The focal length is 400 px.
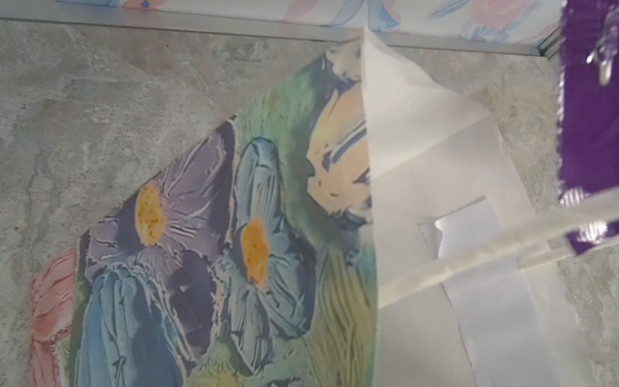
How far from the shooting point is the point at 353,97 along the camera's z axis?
0.352 ft

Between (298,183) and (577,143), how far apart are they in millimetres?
97

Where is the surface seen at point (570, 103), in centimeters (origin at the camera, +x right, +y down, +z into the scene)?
(8.8, -2.8, 12.5)

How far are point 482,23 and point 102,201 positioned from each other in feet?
2.08

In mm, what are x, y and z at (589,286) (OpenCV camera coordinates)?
(414, 128, 543)

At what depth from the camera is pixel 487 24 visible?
2.230 feet

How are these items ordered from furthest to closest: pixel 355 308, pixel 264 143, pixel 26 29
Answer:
1. pixel 26 29
2. pixel 264 143
3. pixel 355 308

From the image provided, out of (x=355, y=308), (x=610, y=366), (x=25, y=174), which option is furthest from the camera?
(x=610, y=366)

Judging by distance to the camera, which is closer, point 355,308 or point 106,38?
point 355,308

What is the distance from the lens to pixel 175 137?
15.43 inches

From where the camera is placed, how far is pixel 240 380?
122mm

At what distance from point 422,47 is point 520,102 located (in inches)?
8.10

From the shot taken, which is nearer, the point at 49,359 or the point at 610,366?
the point at 49,359

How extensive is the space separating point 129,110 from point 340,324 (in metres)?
0.35

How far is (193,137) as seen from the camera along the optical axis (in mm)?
399

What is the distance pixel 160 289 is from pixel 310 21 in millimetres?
456

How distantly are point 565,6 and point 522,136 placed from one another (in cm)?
56.7

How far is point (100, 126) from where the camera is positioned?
371 millimetres

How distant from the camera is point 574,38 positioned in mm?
120

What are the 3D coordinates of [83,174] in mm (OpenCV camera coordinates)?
(-178, -15, 351)

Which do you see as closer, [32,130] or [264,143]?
[264,143]

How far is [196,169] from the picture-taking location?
0.16 m

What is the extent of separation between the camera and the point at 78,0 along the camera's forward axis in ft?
1.40
